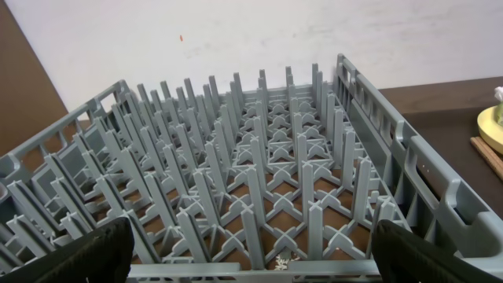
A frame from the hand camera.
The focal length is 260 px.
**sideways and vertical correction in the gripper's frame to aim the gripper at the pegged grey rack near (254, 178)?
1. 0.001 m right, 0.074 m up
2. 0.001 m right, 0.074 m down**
2

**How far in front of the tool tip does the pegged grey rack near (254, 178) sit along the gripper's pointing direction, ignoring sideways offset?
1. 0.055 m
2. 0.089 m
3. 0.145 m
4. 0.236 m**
3

